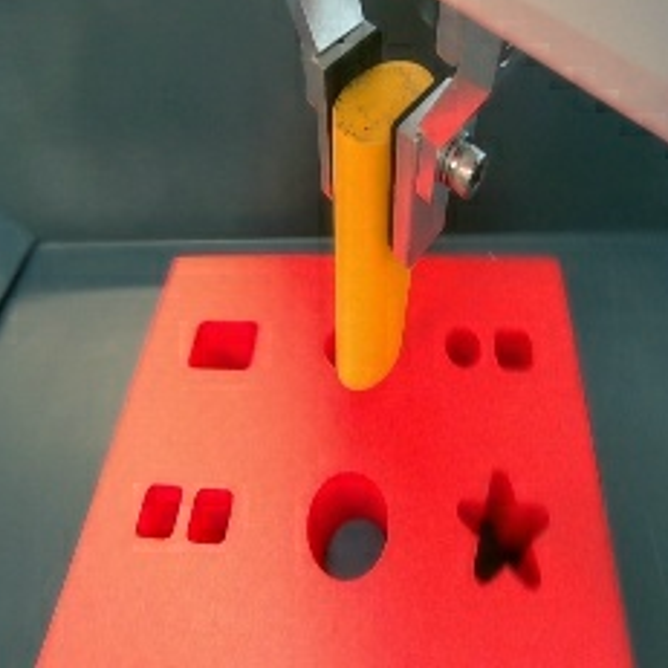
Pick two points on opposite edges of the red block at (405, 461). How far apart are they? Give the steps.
Physical span ≈ 22.8 cm
Edge pixels: (108, 461), (594, 461)
Apparent span = 594 - 108 = 486 px
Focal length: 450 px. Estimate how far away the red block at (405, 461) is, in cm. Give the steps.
Distance from the camera = focal length * physical span / apparent span = 450 * 22.8 / 486 = 21.1 cm
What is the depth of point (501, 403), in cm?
21.5
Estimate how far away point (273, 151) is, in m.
0.32
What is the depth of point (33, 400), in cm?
29.8
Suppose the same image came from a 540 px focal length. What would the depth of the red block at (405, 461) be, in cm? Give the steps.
Distance from the camera = focal length * physical span / apparent span = 540 * 22.8 / 486 = 25.3 cm
